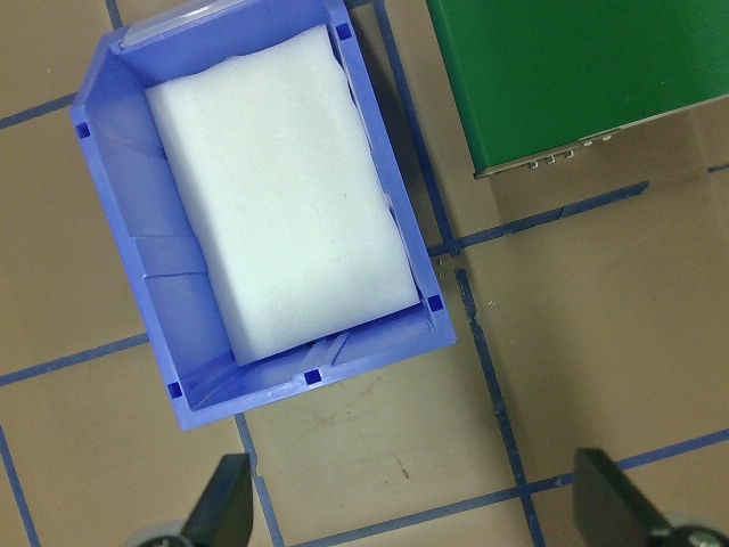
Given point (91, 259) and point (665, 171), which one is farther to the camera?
point (91, 259)

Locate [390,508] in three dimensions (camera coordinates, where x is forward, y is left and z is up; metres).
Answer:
(0.497, -0.020, -0.221)

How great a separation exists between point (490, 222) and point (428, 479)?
0.245 meters

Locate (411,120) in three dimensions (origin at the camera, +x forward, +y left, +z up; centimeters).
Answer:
(47.6, -3.9, 13.9)

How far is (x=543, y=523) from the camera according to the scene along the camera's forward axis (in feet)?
1.597

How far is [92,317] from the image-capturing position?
0.509 m

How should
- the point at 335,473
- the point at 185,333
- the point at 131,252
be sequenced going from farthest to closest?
1. the point at 335,473
2. the point at 185,333
3. the point at 131,252

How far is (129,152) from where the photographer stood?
15.78 inches

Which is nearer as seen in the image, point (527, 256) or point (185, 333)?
point (185, 333)

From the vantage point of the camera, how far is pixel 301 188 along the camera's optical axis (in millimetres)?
453

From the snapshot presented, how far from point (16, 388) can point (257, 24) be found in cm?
41.7

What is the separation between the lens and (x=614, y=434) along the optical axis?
47.8cm

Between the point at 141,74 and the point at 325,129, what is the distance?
0.162 metres

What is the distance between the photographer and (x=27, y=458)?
522 mm

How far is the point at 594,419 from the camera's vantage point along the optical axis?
0.479 metres

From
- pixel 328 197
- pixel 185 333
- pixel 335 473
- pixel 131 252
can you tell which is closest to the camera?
pixel 131 252

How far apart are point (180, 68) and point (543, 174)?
329mm

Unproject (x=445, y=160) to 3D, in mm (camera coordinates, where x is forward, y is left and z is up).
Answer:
(475, -70, 103)

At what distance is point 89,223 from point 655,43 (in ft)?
1.668

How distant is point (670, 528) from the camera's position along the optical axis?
0.105 metres

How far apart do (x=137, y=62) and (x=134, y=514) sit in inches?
16.58

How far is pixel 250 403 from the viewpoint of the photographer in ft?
1.179

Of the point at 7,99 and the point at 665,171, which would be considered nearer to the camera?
the point at 665,171
